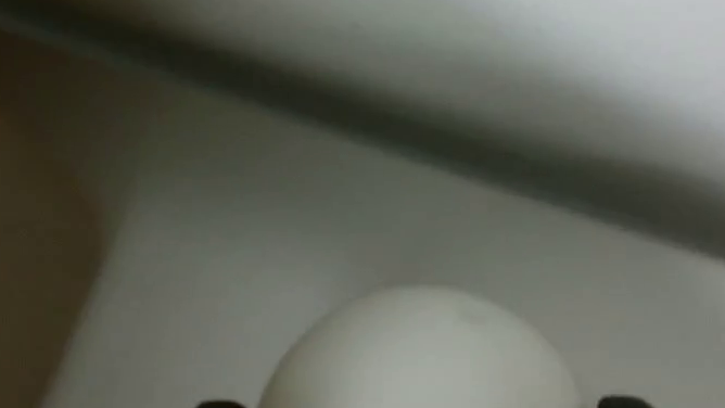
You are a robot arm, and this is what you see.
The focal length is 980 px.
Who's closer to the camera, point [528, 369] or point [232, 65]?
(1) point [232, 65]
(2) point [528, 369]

2

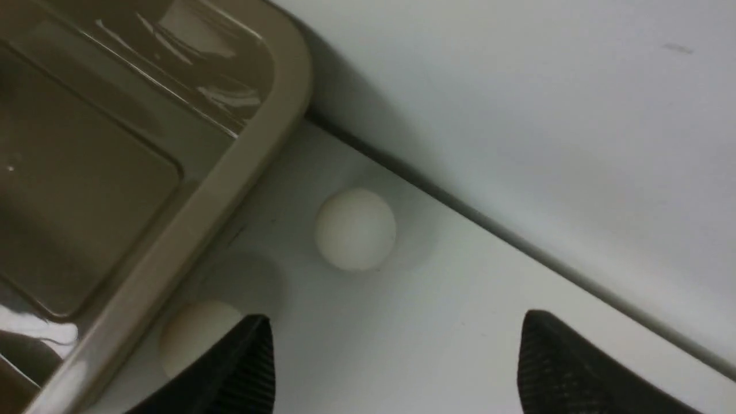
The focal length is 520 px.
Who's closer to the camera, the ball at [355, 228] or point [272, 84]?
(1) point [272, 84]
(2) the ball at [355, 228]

1

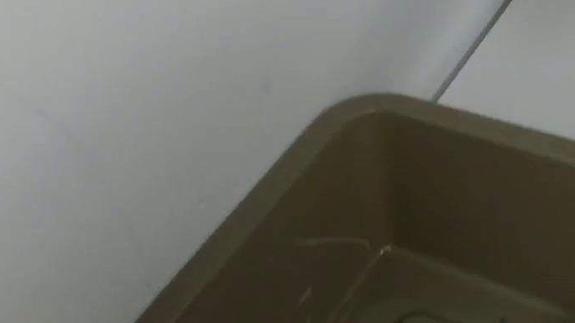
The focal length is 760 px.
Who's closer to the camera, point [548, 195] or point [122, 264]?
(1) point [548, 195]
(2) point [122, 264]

2

